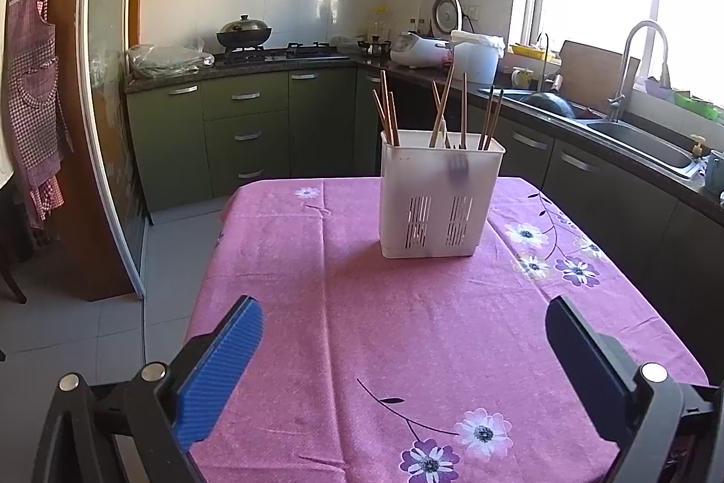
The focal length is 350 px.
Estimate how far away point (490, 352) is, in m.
0.331
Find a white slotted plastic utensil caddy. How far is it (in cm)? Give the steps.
Location: (436, 192)
Edge pixels: (380, 193), (491, 196)
Span in pixels = √((491 − 380)² + (196 − 193)²) = 111 px
Real span ≈ 13.8 cm
Depth = focal length × real span ÷ span in pixels = 350 × 13.8 ÷ 111 = 43.5 cm
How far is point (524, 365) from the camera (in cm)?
31.7
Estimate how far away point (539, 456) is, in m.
0.224
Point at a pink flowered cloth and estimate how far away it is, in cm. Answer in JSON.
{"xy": [405, 408], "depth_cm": 26.9}
